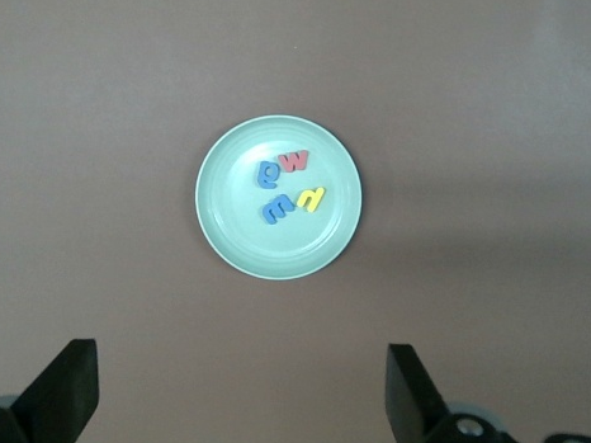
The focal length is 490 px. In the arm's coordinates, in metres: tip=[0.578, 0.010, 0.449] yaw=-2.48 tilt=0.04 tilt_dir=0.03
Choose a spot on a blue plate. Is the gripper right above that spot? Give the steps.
Blue plate: pixel (277, 182)
Spot straight below the gripper: (279, 209)
Offset right in the image ≈ -0.003 m
Offset up in the image ≈ 0.034 m
Image right, in the arm's axes = (cos(yaw), sin(yaw)) = (cos(-2.48), sin(-2.48)) = (-0.789, -0.614)
Image up, in the arm's axes = (-sin(yaw), cos(yaw)) = (0.614, -0.789)
Move = offset right × image right + offset up × image up = -0.003 × (-0.789, -0.614) + 0.034 × (0.614, -0.789) = (0.023, -0.025) m
Goal = tip + move = (0.578, 0.010) + (0.023, -0.025) = (0.601, -0.015) m
Length of the move = √(0.023² + (-0.025)²) = 0.034 m
Lined up (within 0.02 m)? 0.034 ≥ 0.02, so no
